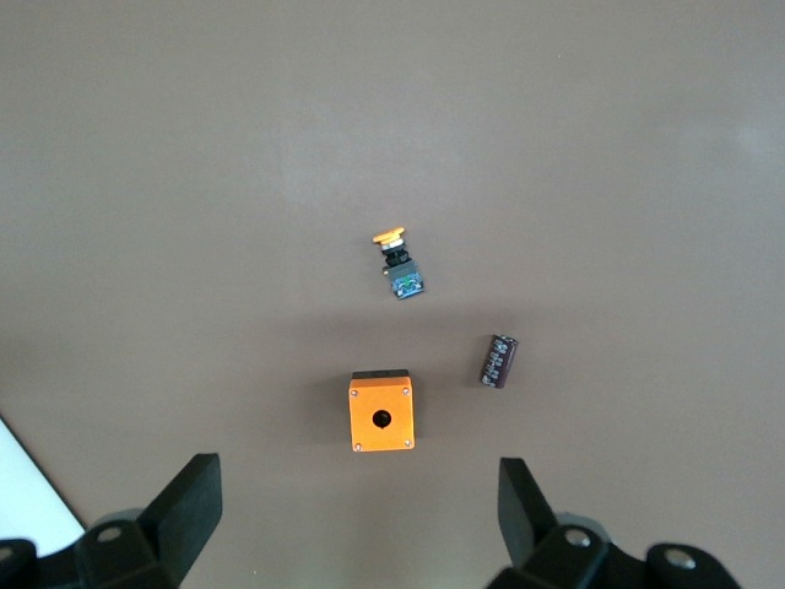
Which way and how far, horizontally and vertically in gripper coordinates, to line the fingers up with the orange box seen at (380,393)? Left 0.2 cm, down 9.3 cm
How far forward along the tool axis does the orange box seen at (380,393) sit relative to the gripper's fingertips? 36.8 cm
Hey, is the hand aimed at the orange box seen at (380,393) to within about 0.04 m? No
